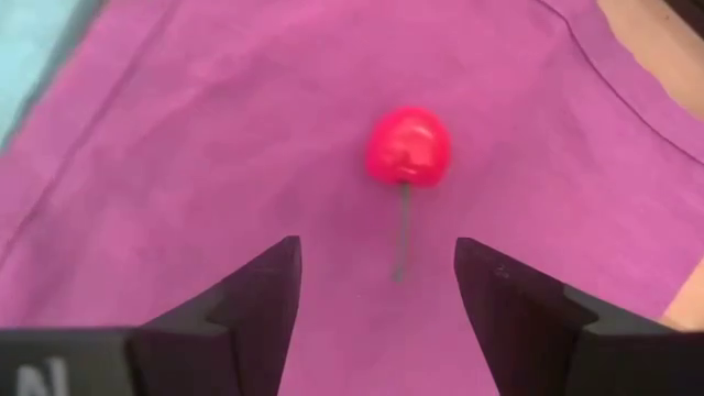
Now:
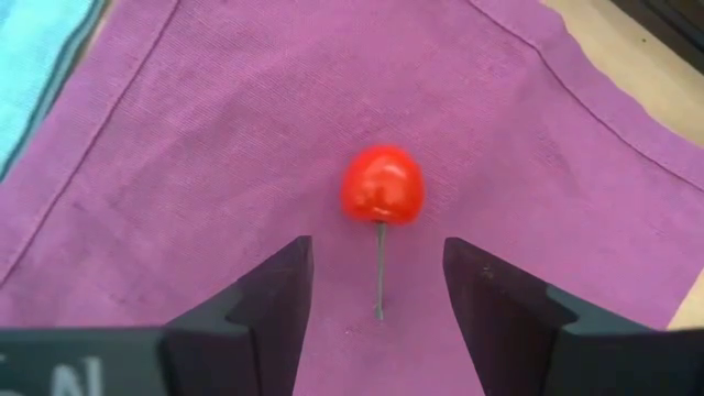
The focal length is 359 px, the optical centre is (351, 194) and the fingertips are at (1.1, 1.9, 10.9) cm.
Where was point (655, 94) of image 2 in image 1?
[675, 74]
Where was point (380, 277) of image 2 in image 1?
[400, 237]
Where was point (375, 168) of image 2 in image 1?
[402, 129]
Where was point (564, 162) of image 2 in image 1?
[583, 136]
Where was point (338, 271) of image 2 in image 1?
[358, 228]
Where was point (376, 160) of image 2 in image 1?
[404, 120]
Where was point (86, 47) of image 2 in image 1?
out of view
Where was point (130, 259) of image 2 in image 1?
[149, 211]
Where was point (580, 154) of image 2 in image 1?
[598, 129]
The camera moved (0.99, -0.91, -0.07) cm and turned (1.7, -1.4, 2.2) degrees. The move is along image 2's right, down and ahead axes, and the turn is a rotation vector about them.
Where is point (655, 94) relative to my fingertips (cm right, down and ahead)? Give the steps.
Match in image 1: (675, 74)
Lens distortion: small
With the camera's turn undone = (675, 74) rotated by (-1.7, 1.4, -2.2) degrees = (683, 71)
Shift in x = 683 - 655 = 28 px
Pixels from centre = 683 - 351 = 332 px
Depth = (focal length * move right - pixels from centre * move ahead) / shift = (359 * 0.99 - 332 * (-0.07)) / 28 = (355.41 - (-23.24)) / 28 = 378.65 / 28 = 13.5 cm
Right of the camera ~ 11.6 cm
Down from the camera ~ -3.8 cm
Offset = (right, down, depth) - fingertips = (11.6, -3.8, 13.5) - (1.1, 1.9, 10.9) = (10.5, -5.7, 2.6) cm
Between the fingers? no
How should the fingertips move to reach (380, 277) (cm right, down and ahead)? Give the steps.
Match in image 1: (400, 237)
Lens distortion: small
With the camera's turn undone = (400, 237) rotated by (-1.7, 1.4, -2.2) degrees = (411, 246)
Shift in x = 411 - 380 = 31 px
Pixels from centre = 411 - 351 = 60 px
Depth = (focal length * move right - pixels from centre * move ahead) / shift = (359 * 0.99 - 60 * (-0.07)) / 31 = (355.41 - (-4.2)) / 31 = 359.61 / 31 = 11.6 cm
Right of the camera = (x - centre x) * depth / focal length = (380 - 351) * 11.6 / 359 = 0.9 cm
Down from the camera = (y - centre y) * depth / focal length = (277 - 194) * 11.6 / 359 = 2.7 cm
Offset = (right, down, depth) - fingertips = (0.9, 2.7, 11.6) - (1.1, 1.9, 10.9) = (-0.2, 0.8, 0.7) cm
Between the fingers? maybe
